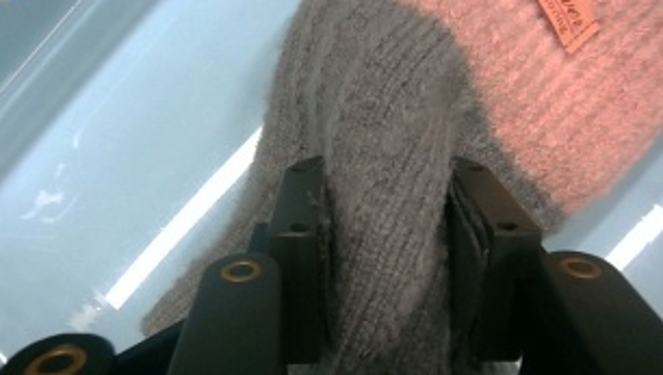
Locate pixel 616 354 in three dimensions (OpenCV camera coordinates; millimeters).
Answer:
(35, 20, 54)

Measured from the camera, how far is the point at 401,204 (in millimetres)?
87

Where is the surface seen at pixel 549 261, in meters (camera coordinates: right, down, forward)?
(0.035, 0.012, 0.074)

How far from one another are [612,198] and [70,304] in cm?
16.3

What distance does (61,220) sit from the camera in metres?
0.149

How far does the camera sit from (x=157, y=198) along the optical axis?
146 mm

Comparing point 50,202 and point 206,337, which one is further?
point 50,202

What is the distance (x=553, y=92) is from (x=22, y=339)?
0.163m

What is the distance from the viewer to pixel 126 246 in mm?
145

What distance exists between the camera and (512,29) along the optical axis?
0.104 meters

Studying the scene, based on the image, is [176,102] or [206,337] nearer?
[206,337]

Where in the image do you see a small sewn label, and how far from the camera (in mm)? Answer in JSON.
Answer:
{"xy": [555, 1], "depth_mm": 112}

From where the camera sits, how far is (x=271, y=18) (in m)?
0.149

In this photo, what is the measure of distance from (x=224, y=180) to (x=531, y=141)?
8.8cm

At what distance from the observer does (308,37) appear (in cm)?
11.0

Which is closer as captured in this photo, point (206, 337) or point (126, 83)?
point (206, 337)

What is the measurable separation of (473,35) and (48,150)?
0.131 m

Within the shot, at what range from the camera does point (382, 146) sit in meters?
0.090
